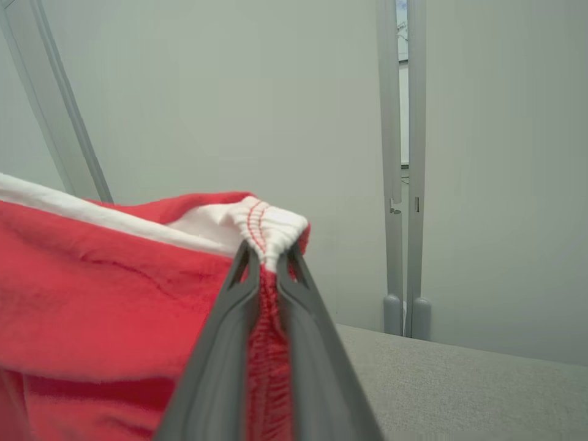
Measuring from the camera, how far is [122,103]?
853 millimetres

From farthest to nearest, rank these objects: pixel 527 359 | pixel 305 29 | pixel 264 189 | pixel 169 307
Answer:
1. pixel 264 189
2. pixel 305 29
3. pixel 527 359
4. pixel 169 307

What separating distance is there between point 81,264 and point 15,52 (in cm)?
114.7

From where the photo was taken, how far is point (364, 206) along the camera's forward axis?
0.729 metres

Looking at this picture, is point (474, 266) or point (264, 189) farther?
point (264, 189)

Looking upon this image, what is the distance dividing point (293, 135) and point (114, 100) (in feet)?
1.932

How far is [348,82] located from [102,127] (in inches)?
31.16

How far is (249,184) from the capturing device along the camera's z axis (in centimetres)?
80.3

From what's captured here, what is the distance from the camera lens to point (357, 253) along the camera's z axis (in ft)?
2.559

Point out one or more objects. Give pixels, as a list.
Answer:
- gathered waistband [264, 223]
- red cloth [68, 281]

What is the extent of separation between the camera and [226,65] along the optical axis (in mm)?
705

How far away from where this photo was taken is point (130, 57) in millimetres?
786

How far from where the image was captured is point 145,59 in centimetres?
77.3

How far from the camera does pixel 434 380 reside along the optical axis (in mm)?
421

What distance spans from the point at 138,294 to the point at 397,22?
2.132 feet

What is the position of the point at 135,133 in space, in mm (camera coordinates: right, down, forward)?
(-490, -270, 878)

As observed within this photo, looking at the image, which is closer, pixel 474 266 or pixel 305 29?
pixel 305 29

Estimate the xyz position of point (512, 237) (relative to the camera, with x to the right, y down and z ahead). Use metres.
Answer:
(0.432, 0.034, 0.645)
